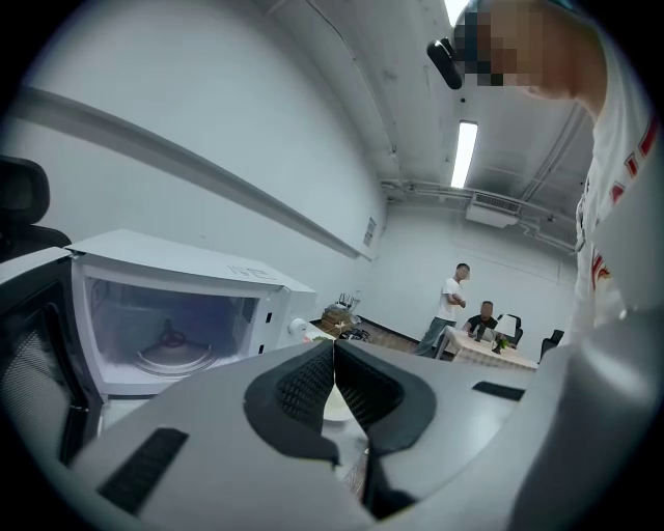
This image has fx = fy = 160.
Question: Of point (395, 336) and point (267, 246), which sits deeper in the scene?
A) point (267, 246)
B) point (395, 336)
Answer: B

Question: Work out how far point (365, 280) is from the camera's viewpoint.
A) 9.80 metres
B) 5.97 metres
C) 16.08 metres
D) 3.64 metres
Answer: D

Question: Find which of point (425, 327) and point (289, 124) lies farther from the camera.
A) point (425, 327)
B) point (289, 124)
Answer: A

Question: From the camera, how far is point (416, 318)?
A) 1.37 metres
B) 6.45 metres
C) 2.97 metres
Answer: C

